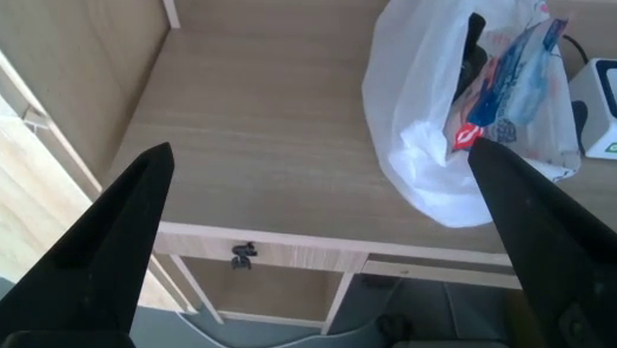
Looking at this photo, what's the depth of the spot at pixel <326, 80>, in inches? Estimated at 21 in.
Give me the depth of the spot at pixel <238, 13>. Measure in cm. I'd say 60 cm.
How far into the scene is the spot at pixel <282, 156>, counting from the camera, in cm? It's 46 cm away.
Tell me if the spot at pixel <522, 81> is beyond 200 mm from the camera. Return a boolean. True
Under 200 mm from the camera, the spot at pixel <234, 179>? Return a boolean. False
